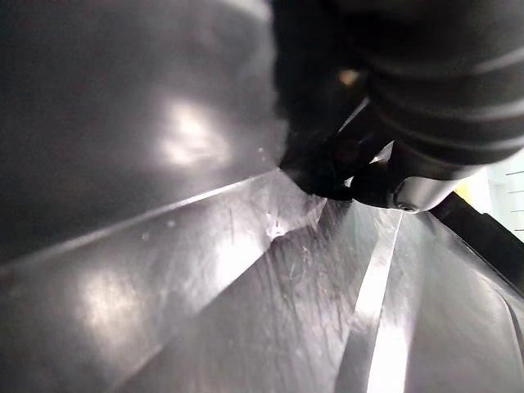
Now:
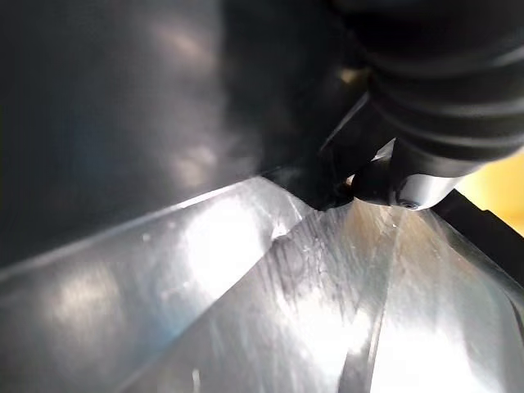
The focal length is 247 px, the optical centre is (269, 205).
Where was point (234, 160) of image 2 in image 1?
moved
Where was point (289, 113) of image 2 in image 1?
on the gripper
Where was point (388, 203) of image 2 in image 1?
on the gripper
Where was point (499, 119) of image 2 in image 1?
on the gripper
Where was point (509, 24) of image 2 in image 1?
on the gripper
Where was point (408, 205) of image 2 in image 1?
on the gripper
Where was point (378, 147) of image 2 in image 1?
on the gripper
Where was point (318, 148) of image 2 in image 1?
on the gripper
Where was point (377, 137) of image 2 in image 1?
on the gripper
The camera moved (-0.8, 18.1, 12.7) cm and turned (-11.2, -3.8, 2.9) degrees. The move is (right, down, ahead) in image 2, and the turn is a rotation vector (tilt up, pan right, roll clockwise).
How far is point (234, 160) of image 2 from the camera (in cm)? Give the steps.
In image 1: it moved, so can't triangulate
Depth ≈ 7.6 cm
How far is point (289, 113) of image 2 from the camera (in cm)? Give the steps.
In image 1: it moves with the camera, so can't triangulate
Depth ≈ 7.7 cm
